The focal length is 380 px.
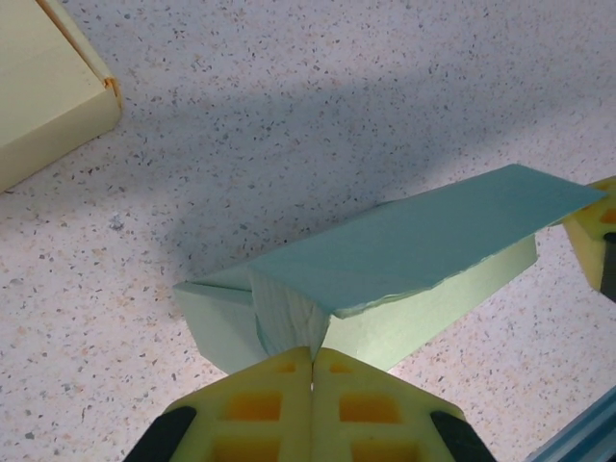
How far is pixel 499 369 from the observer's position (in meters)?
0.298

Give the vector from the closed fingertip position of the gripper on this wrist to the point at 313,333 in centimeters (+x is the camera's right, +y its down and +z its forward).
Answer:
(0.0, -0.8, 0.2)

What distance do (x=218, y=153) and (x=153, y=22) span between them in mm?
88

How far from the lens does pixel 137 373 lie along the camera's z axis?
0.210 metres

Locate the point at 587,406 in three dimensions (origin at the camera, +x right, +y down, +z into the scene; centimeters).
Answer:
(24.8, 15.6, 32.8)

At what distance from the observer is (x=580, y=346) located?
331 millimetres

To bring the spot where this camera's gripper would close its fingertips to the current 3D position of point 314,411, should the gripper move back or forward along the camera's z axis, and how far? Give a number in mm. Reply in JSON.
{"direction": "back", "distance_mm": 31}

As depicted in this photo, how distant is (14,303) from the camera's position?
0.634 feet

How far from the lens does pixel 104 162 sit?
0.212 metres

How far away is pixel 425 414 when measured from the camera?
61 mm

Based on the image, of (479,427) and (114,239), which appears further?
(479,427)

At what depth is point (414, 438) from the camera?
0.184ft

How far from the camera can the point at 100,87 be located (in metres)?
0.176

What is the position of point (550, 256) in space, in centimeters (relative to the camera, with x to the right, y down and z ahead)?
(21.3, 2.3, 32.6)

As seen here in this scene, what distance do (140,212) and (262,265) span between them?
139mm

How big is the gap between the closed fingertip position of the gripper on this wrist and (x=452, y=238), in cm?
6.5

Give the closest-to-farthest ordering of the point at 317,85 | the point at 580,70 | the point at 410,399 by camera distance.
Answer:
the point at 410,399 < the point at 317,85 < the point at 580,70

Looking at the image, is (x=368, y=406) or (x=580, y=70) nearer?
(x=368, y=406)

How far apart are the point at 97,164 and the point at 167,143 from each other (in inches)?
1.59

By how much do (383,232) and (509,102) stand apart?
0.272m

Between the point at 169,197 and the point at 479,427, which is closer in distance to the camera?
the point at 169,197

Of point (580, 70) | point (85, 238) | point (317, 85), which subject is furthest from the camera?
point (580, 70)

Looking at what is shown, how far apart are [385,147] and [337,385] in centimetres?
23.1

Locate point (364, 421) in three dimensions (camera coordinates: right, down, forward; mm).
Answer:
(11, 36, 71)

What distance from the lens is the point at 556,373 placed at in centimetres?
31.9

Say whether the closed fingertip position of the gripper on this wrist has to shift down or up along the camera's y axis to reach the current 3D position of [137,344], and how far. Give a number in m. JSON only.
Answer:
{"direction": "down", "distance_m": 0.030}

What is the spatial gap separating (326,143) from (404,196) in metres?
0.071
